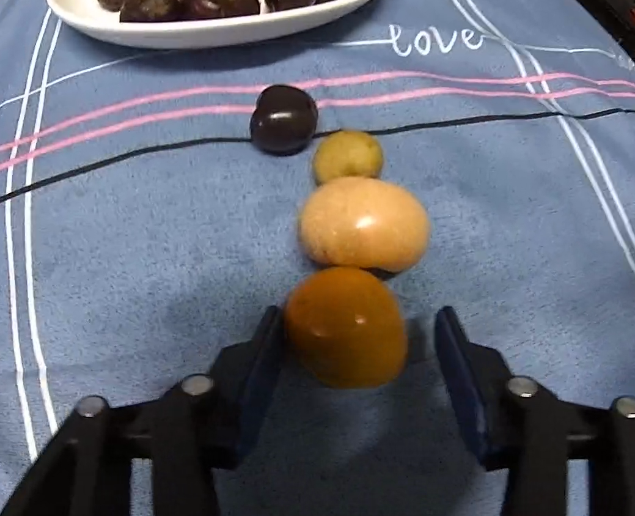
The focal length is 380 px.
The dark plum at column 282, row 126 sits 149 millimeters from the camera.
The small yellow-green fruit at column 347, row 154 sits 141 millimeters from the camera.
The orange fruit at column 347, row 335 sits 107 millimeters from the camera.
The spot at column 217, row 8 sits 153 millimeters from the camera.
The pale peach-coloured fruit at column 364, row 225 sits 117 millimeters from the camera.
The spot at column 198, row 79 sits 172 millimeters from the camera.
